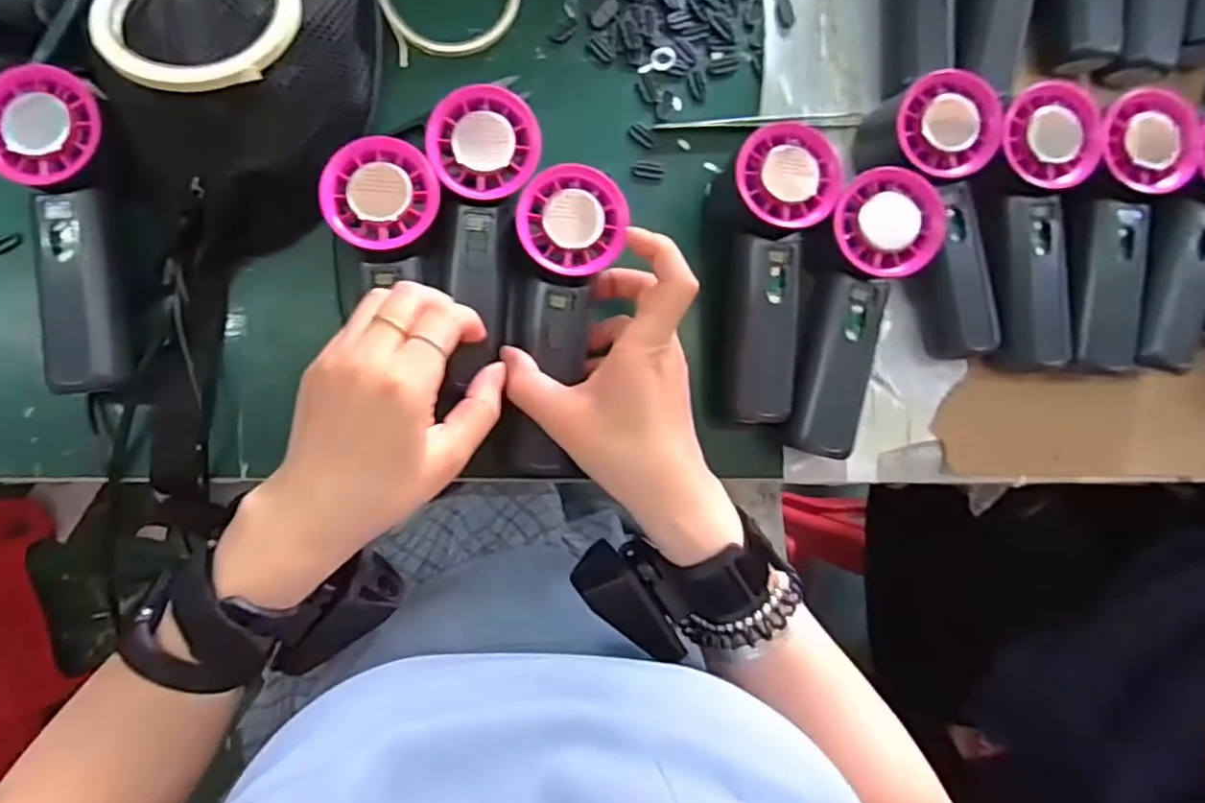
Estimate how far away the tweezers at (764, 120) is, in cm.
39.4
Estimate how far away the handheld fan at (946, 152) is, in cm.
36.3
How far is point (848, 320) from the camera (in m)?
0.338
